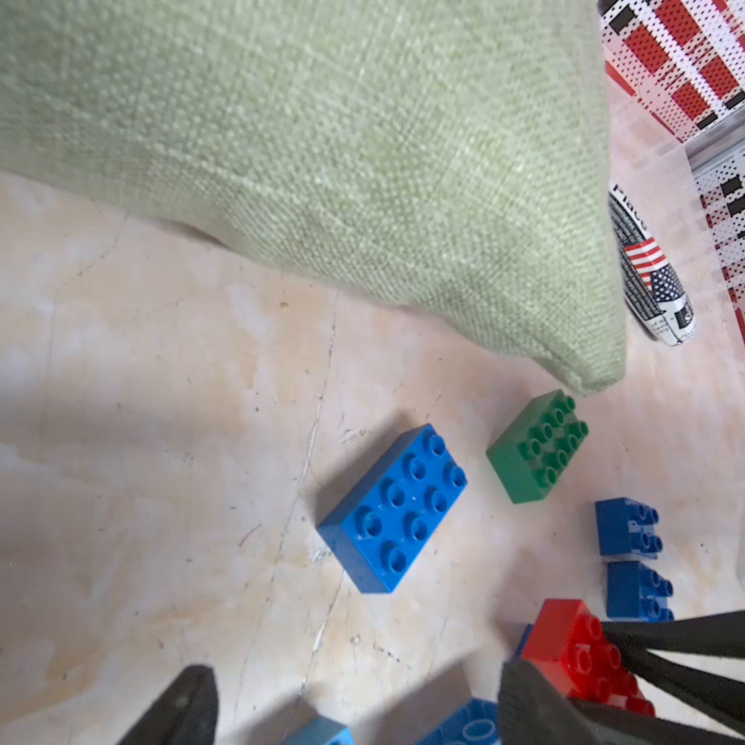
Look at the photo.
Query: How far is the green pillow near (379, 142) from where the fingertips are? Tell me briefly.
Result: Around 4.3 inches to the green pillow.
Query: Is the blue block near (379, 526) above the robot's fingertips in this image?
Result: Yes.
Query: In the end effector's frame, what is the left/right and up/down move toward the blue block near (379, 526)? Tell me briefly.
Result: Go 0.4 inches right and 1.1 inches down.
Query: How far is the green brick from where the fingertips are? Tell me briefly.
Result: Around 6.9 inches to the green brick.
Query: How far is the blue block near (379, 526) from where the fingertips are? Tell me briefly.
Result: Around 3.3 inches to the blue block near (379, 526).
